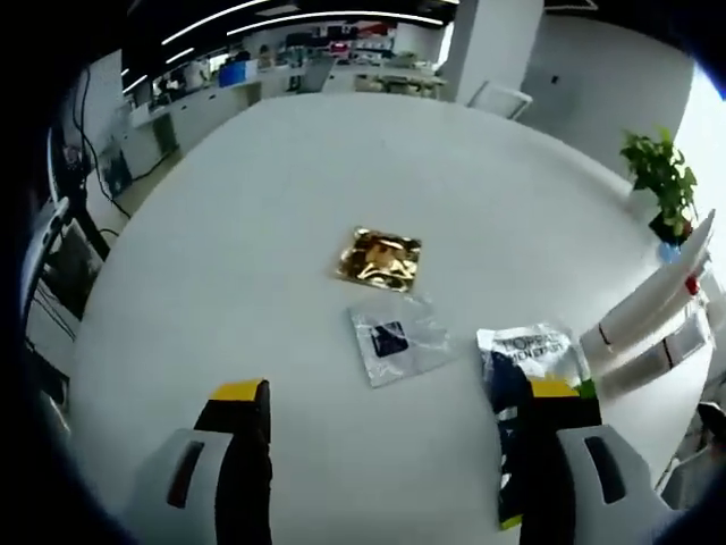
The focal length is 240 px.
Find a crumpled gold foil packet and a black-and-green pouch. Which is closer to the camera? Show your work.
Crumpled gold foil packet: at (383, 259), depth ≈ 20.4 cm
Black-and-green pouch: at (528, 352), depth ≈ 16.3 cm
Comparison: 16.3 < 20.4
Closer: black-and-green pouch
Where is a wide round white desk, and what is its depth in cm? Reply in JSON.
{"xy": [227, 227], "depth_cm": 21.2}
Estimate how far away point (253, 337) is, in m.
0.150
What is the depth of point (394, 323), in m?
0.171
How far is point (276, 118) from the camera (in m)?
0.448
